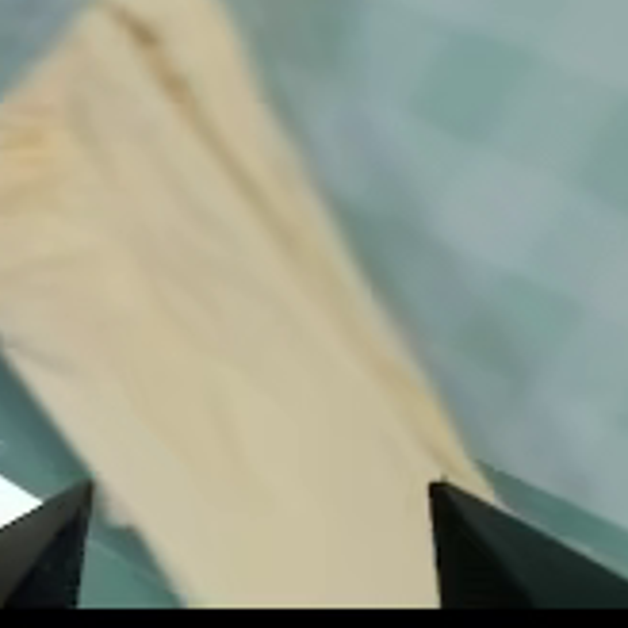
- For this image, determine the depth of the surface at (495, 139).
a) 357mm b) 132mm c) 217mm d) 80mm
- a
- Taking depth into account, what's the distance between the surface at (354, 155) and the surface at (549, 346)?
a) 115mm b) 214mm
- a
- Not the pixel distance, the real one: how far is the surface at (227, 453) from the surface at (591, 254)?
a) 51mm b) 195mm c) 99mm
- b
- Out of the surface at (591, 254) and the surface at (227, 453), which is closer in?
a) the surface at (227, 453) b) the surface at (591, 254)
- b
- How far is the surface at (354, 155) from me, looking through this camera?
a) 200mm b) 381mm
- b
